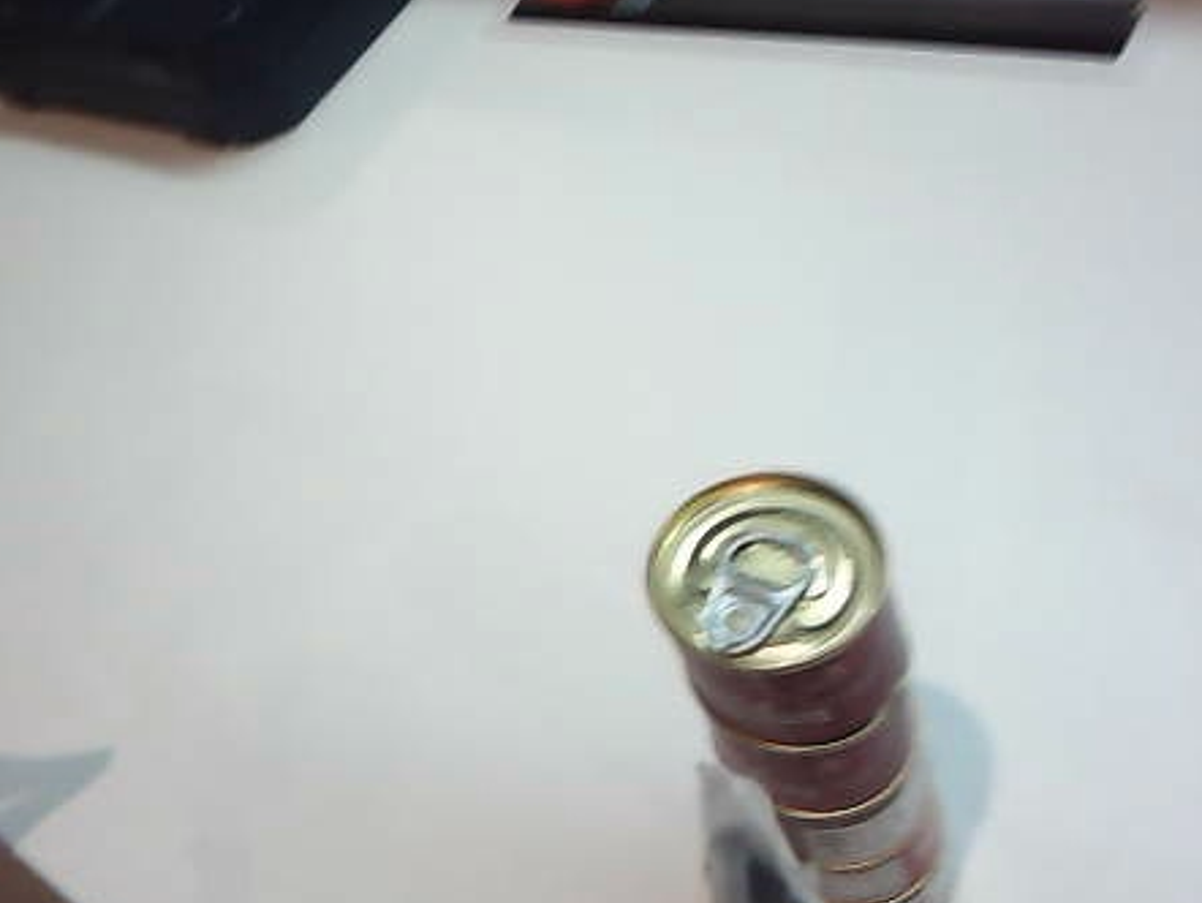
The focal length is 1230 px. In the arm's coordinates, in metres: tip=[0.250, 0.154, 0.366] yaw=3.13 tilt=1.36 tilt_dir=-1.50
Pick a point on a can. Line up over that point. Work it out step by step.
Can: pixel (768, 567)
Where the gripper would land: below the picture
Gap right in the picture: about 0.023 m
Gap up in the picture: about 0.133 m
Picture right, in the arm's axes = (cos(yaw), sin(yaw)) = (cos(3.13), sin(3.13)) = (-1.000, 0.012)
Picture up, in the arm's axes = (-sin(yaw), cos(yaw)) = (-0.012, -1.000)
Move = gap right * picture right + gap up * picture up = 0.023 * (-1.000, 0.012) + 0.133 * (-0.012, -1.000) = (-0.025, -0.133) m
Target = tip + move = (0.250, 0.154) + (-0.025, -0.133) = (0.225, 0.021) m
Distance to move = sqrt((-0.025)^2 + (-0.133)^2) = 0.135 m
Lined up to begin with (within 0.02 m)? 0.135 >= 0.02, so no
